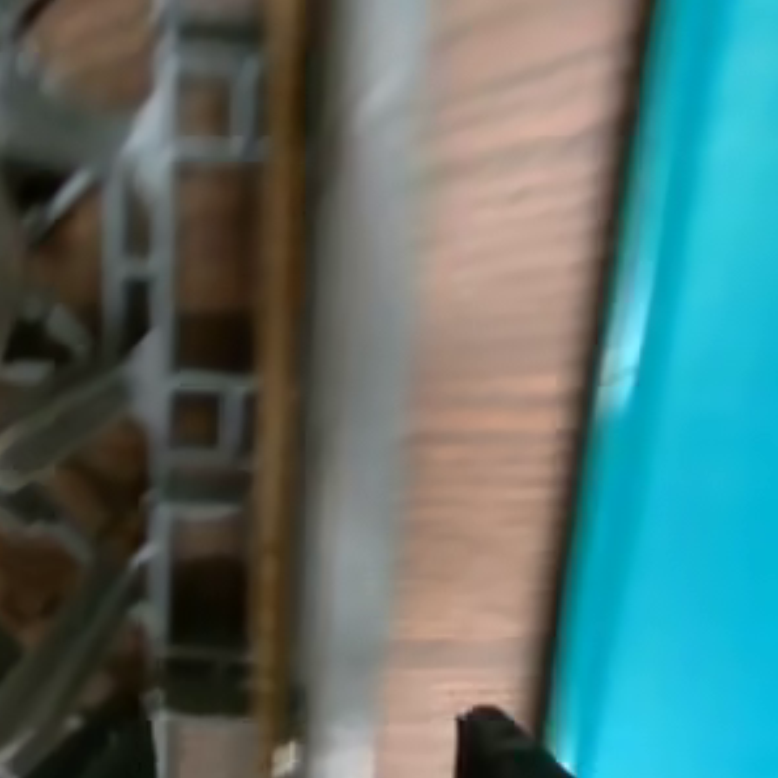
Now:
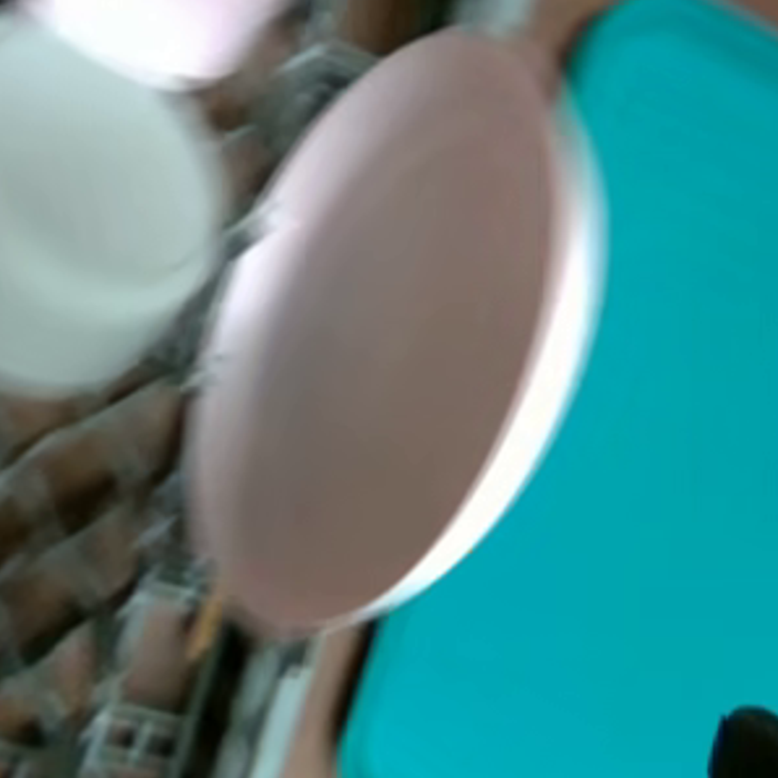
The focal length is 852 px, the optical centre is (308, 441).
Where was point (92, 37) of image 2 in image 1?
out of view
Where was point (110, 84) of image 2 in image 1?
out of view
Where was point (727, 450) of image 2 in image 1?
out of view
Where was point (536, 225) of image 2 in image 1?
out of view
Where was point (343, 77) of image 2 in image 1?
out of view
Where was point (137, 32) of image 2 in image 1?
out of view
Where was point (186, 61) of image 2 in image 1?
out of view
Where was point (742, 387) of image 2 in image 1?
out of view
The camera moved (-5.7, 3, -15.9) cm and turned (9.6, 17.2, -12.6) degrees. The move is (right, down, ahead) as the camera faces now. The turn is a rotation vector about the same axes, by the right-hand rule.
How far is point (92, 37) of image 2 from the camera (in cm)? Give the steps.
In image 1: out of view, so can't triangulate
Depth by eye ~ 25.1 cm
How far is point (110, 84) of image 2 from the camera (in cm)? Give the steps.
In image 1: out of view, so can't triangulate
Depth by eye ~ 25.8 cm
